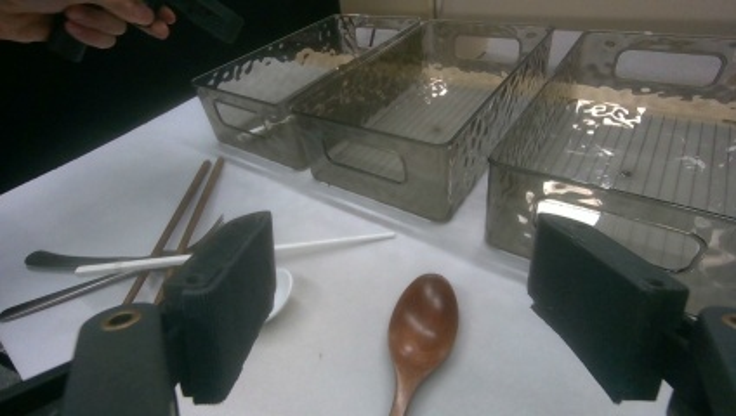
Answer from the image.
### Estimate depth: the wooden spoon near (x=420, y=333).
around 22.3 cm

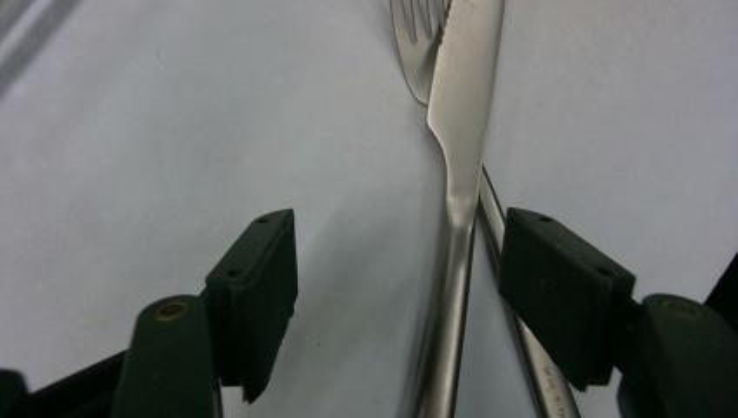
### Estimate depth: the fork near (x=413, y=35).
around 13.4 cm

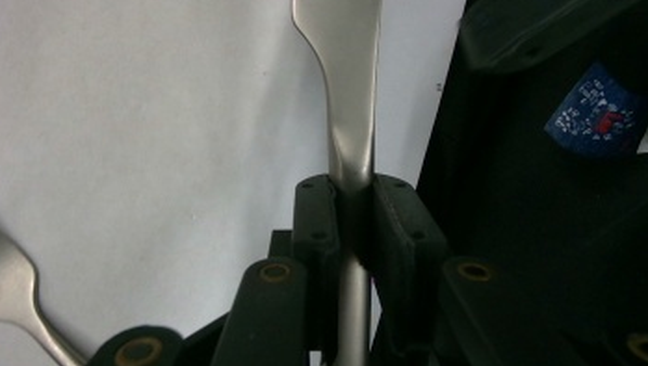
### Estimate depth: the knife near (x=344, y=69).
around 8.4 cm

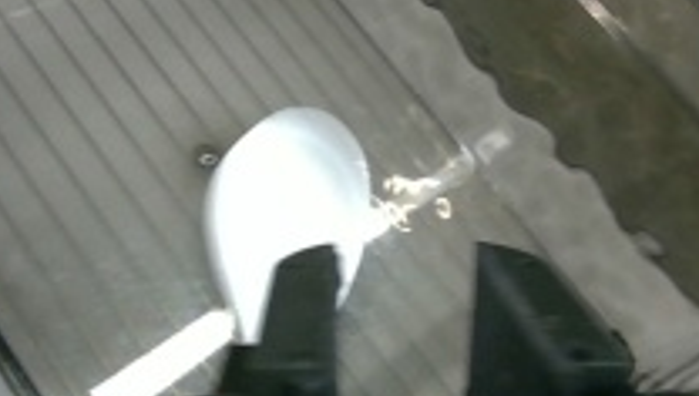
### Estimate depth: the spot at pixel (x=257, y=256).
around 19.6 cm

